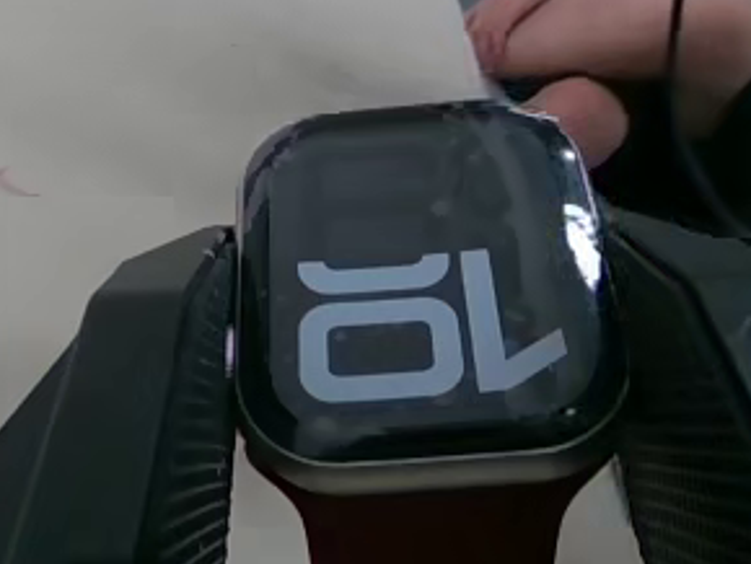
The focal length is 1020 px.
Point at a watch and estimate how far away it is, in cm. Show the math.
Position in the image: (428, 329)
Opposite edges: (247, 439), (609, 439)
Size in pixels = 609 - 247 = 362 px
Real size ~ 2.9 cm
Depth = focal length * real size / size in pixels = 1020 * 2.9 / 362 = 8.2 cm
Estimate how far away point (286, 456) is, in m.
0.081
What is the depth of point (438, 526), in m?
0.083
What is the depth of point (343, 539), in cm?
8.4
